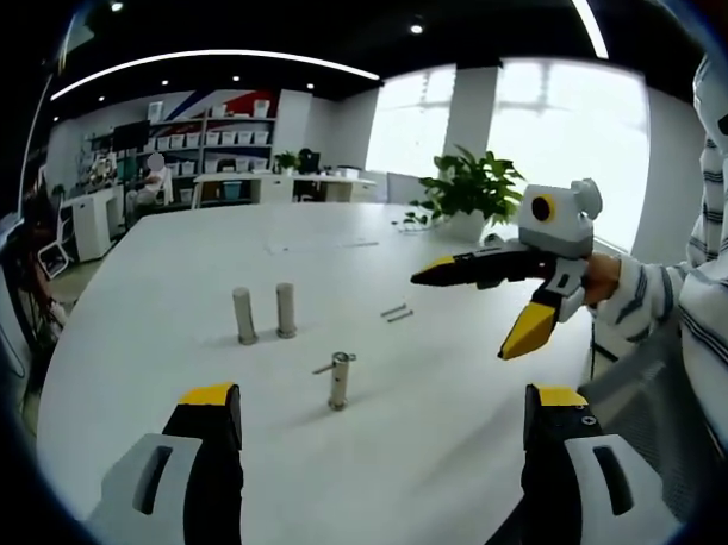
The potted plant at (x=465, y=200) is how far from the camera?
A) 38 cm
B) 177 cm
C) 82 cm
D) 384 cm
C) 82 cm
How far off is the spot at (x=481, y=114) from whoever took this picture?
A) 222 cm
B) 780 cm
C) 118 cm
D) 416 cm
A) 222 cm
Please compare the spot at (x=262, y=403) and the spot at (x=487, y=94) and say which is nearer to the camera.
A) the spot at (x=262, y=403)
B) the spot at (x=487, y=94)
A) the spot at (x=262, y=403)
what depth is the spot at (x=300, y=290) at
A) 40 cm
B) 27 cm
A) 40 cm
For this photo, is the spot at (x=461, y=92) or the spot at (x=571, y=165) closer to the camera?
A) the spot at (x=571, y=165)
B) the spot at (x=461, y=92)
A) the spot at (x=571, y=165)
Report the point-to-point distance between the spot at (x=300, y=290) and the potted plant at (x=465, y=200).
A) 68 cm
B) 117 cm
A) 68 cm
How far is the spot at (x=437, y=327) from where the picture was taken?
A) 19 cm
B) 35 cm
B) 35 cm
